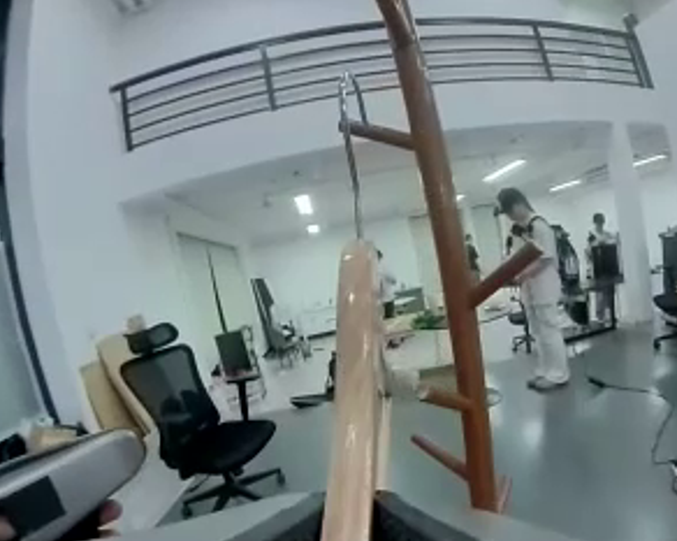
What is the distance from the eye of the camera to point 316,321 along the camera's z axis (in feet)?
21.410

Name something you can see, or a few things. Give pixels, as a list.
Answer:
- hook (346, 128)

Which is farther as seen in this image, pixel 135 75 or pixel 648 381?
pixel 135 75

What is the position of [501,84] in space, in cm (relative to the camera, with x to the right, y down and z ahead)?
(177.5, -210.2, 351.3)

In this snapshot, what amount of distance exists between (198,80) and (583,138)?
4.834m

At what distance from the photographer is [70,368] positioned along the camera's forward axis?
7.018ft

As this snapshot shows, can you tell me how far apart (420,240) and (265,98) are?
13.170ft

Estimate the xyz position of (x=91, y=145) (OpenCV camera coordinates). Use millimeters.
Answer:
(-2318, -1231, 2917)

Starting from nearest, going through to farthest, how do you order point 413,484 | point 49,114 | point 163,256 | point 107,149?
point 413,484, point 49,114, point 107,149, point 163,256

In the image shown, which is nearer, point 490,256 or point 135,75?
point 135,75

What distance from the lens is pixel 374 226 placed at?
656.0 centimetres

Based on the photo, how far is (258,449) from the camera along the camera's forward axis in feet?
5.708

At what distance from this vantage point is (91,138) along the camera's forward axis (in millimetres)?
2934

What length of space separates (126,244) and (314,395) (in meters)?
2.528

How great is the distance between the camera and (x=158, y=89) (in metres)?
3.412

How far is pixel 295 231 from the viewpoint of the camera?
253.09 inches

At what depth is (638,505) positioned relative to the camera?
3.538ft

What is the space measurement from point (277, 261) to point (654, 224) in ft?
21.621
